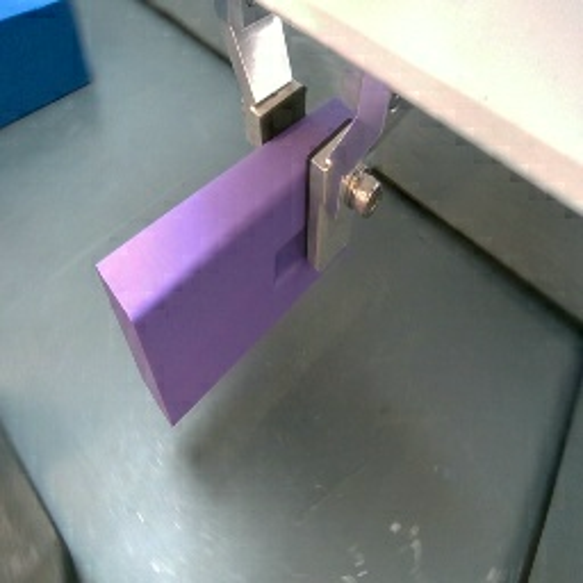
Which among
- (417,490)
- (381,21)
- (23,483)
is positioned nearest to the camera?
(381,21)

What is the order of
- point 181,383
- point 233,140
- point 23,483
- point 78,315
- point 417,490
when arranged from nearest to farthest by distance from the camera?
point 181,383, point 23,483, point 417,490, point 78,315, point 233,140

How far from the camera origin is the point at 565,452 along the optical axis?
17.3cm

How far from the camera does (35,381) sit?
0.172 meters

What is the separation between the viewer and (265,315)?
0.464 ft

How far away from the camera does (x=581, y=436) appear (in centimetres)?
17.4

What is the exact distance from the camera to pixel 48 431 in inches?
6.36

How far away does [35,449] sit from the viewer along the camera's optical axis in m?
0.157

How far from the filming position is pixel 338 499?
0.161 m

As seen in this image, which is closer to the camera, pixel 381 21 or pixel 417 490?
pixel 381 21

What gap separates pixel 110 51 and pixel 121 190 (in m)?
0.150

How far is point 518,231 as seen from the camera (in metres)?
0.227

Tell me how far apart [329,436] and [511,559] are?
88mm

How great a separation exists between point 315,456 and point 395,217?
145 millimetres

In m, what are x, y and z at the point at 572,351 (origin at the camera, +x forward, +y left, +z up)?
(0.213, -0.175, -0.028)

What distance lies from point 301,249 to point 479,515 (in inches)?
4.93

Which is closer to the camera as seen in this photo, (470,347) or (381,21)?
(381,21)

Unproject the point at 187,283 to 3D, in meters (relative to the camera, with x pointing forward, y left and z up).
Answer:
(0.102, 0.028, 0.002)

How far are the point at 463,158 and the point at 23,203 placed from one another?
11.41 inches

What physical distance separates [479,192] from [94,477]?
0.254 meters

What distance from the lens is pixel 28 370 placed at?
174 millimetres

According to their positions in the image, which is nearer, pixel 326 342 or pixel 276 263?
pixel 276 263

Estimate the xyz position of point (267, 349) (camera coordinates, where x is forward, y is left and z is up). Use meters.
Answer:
(0.194, 0.009, -0.024)
